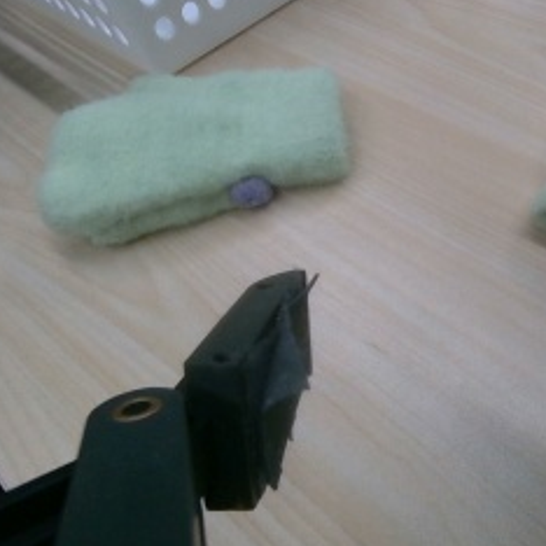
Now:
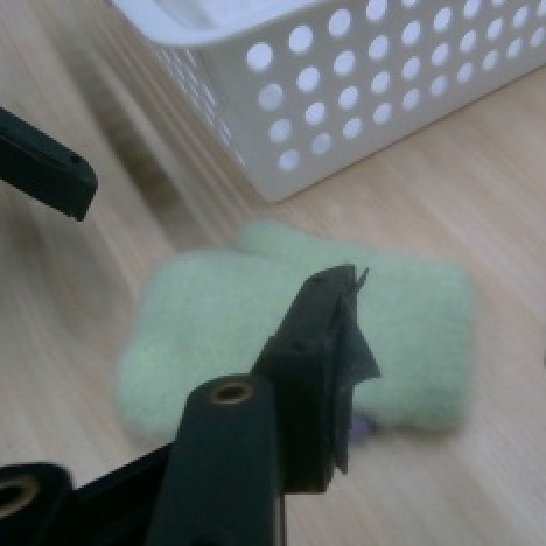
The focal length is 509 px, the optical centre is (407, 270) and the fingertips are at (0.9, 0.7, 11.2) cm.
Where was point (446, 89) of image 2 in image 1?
out of view
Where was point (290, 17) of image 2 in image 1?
out of view
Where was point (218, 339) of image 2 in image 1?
[123, 143]
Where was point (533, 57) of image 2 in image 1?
out of view
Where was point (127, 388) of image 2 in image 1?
[49, 193]
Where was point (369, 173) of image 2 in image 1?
[244, 44]
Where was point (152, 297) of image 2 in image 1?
[57, 131]
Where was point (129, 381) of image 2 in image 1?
[50, 189]
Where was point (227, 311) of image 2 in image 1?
[128, 126]
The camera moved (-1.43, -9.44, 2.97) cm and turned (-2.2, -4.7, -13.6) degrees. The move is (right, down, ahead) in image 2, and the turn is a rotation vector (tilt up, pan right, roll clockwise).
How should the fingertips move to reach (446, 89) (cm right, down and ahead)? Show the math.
In image 1: out of view, so can't triangulate
Estimated depth ≈ 22.3 cm
Right of the camera = (x - centre x) * depth / focal length = (446 - 407) * 22.3 / 509 = 1.7 cm
Down from the camera = (y - centre y) * depth / focal length = (89 - 270) * 22.3 / 509 = -7.9 cm
From the fingertips = (right, down, depth) - fingertips = (1.7, -7.9, 22.3) - (0.9, 0.7, 11.2) = (0.8, -8.6, 11.1) cm
Between the fingers? no
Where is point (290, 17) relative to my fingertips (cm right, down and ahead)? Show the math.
In image 1: out of view, so can't triangulate
Estimated depth ≈ 15.0 cm
Right of the camera = (x - centre x) * depth / focal length = (290 - 407) * 15.0 / 509 = -3.4 cm
Down from the camera = (y - centre y) * depth / focal length = (17 - 270) * 15.0 / 509 = -7.5 cm
From the fingertips = (right, down, depth) - fingertips = (-3.4, -7.5, 15.0) - (0.9, 0.7, 11.2) = (-4.3, -8.2, 3.8) cm
Between the fingers? no
